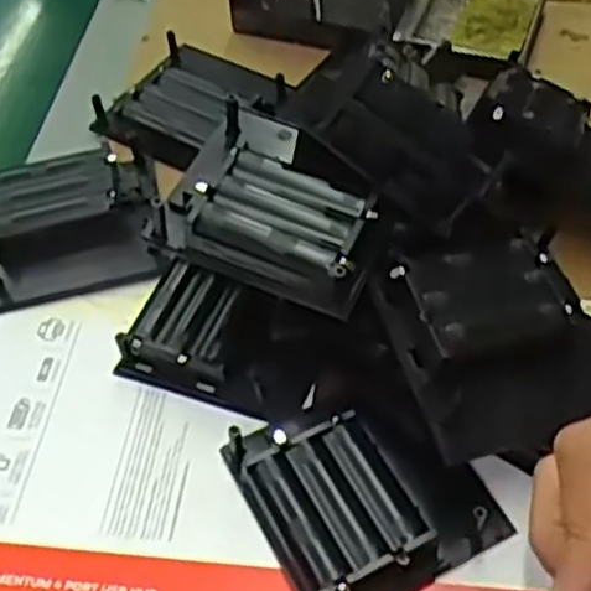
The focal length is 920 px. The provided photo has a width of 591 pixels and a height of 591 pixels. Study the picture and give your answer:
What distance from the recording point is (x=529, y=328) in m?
0.320

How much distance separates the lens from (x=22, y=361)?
1.251 ft

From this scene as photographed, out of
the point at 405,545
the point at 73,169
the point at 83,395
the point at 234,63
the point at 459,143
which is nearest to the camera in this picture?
the point at 405,545

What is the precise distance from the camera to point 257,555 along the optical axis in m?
0.322

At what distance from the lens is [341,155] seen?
33.5cm

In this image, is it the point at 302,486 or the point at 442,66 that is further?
the point at 442,66

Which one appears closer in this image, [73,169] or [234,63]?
[73,169]

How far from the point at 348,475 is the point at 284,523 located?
2.9 cm

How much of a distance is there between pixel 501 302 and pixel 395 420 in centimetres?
5.7

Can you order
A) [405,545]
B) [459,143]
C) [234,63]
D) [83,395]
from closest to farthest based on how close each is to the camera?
1. [405,545]
2. [459,143]
3. [83,395]
4. [234,63]

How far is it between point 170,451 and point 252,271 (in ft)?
0.260

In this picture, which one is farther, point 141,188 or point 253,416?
point 141,188

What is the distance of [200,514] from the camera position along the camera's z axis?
33.4cm

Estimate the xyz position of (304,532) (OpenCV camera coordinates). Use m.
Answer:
(0.003, 0.079, 0.308)

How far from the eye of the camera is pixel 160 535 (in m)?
0.331

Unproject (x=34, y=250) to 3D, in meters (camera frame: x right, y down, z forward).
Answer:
(-0.115, -0.020, 0.410)

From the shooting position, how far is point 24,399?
36.9 centimetres

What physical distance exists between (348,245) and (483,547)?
116 mm

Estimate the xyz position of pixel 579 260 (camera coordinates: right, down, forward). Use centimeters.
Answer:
(12.0, -1.5, 38.4)

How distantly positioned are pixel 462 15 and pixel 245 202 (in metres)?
0.223

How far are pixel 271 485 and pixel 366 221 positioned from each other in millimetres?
98

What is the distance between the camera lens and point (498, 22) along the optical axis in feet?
1.569

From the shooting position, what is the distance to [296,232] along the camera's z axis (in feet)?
1.057
